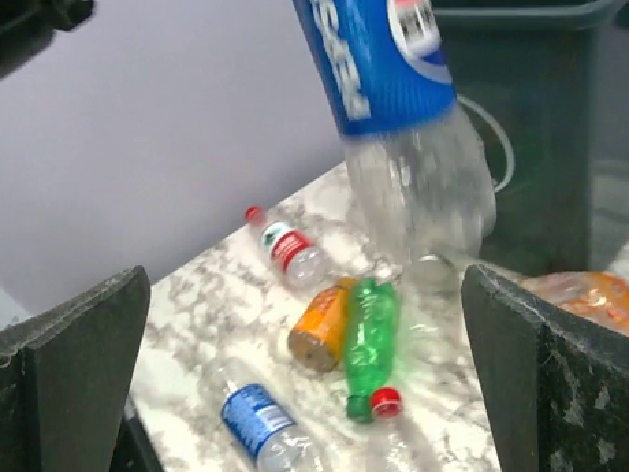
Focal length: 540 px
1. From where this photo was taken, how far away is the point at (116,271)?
888 millimeters.
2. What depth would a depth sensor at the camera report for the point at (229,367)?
650 millimeters.
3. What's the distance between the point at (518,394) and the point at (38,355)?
90 millimeters.
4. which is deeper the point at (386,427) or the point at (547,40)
The point at (386,427).
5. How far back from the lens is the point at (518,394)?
106 millimeters.
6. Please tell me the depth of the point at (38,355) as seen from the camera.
95 millimeters.
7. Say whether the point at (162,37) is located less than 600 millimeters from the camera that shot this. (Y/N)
N.
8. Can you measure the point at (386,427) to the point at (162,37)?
620 millimeters.
